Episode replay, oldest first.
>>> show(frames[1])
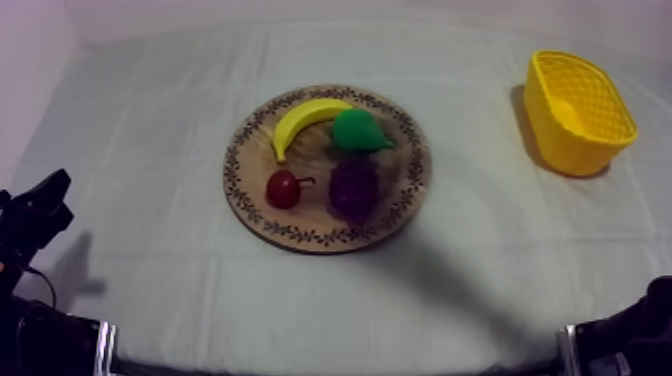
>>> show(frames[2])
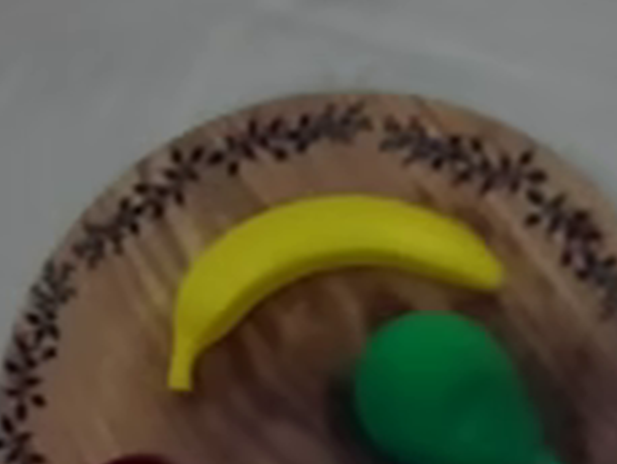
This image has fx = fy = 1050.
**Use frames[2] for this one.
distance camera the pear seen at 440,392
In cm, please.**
37.3

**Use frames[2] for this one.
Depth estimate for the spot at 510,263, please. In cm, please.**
41.7

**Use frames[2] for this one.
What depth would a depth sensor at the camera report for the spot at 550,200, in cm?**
41.9

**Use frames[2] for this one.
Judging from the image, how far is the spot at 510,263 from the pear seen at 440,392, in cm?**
7.2

